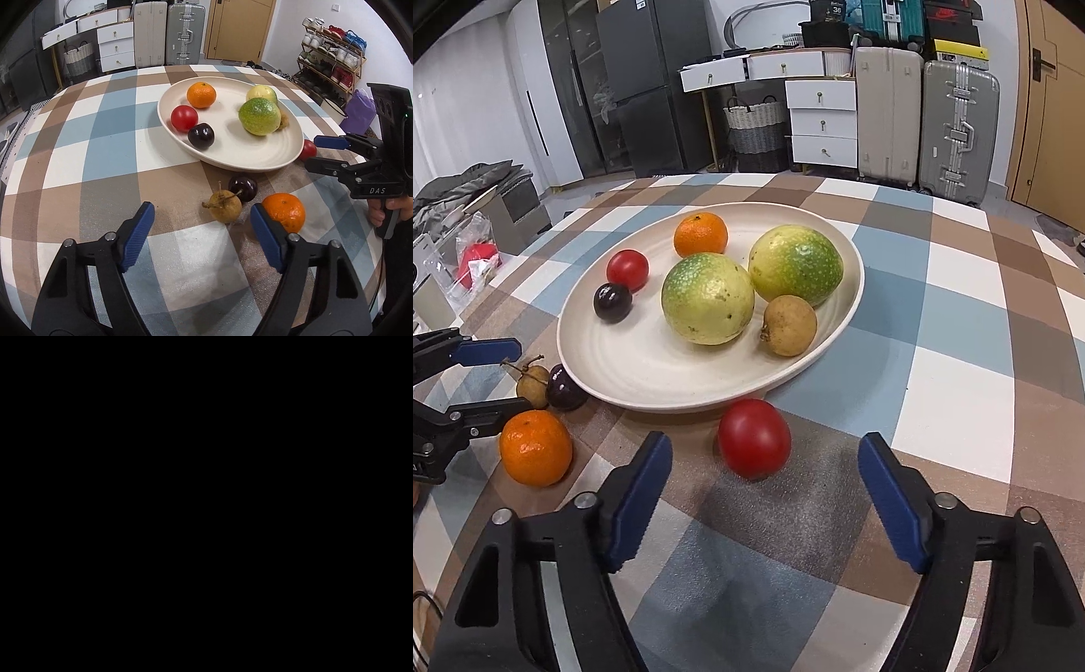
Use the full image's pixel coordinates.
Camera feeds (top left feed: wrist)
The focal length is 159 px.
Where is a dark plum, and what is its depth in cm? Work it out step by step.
Position in the image: (242, 188)
Edges: (232, 177), (254, 197)
Apparent size = √((254 − 232)² + (197 − 177)²) = 30 px
True size ≈ 3.0 cm
Depth = focal length × true size ÷ apparent size = 159 × 3.0 ÷ 30 = 15.9 cm
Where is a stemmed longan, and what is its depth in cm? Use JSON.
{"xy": [224, 208], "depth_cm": 13.3}
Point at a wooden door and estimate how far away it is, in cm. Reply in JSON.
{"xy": [240, 28], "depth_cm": 166.0}
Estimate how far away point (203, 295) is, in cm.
10.2
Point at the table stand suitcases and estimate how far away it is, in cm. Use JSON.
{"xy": [185, 34], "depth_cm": 119.2}
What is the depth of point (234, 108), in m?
0.262
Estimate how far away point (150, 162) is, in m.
0.179
